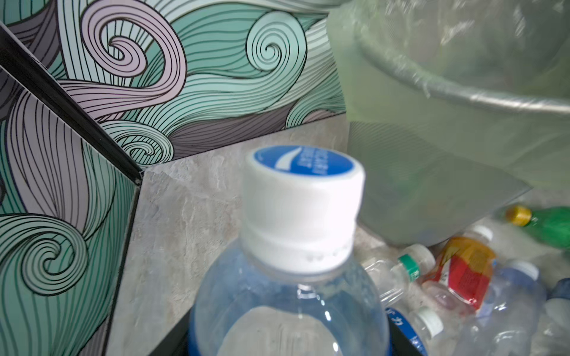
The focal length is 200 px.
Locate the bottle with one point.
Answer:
[286, 292]

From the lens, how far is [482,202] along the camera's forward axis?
0.22 m

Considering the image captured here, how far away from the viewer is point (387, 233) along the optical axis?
0.34 metres

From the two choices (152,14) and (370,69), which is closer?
(370,69)

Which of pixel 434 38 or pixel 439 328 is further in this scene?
pixel 434 38

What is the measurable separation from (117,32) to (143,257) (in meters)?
0.40

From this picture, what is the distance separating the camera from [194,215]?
438mm

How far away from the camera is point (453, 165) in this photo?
0.655ft

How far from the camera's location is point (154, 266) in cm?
38.5

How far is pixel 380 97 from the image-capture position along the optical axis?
0.20 meters

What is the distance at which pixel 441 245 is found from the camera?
31.9 centimetres

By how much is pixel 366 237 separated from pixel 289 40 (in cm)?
41.4

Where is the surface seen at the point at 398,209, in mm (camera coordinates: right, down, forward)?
(174, 39, 296)

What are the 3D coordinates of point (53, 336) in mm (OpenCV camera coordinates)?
(-348, 222, 302)

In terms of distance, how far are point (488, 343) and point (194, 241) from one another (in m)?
0.48

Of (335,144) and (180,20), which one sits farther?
(335,144)

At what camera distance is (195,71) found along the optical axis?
43.3 centimetres

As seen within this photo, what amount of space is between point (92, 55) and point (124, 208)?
0.31 m
